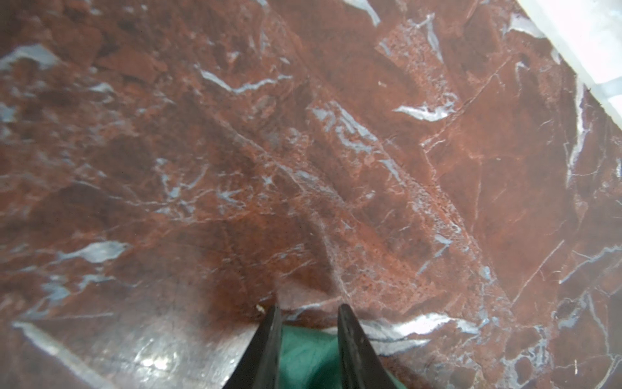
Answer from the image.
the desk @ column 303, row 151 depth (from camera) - 9.7 centimetres.
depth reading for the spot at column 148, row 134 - 8.1 centimetres.
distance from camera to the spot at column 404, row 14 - 10.5 centimetres.
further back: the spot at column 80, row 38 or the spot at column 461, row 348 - The spot at column 461, row 348.
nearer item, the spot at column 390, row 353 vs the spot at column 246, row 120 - The spot at column 246, row 120.
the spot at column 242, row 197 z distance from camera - 9.1 centimetres.
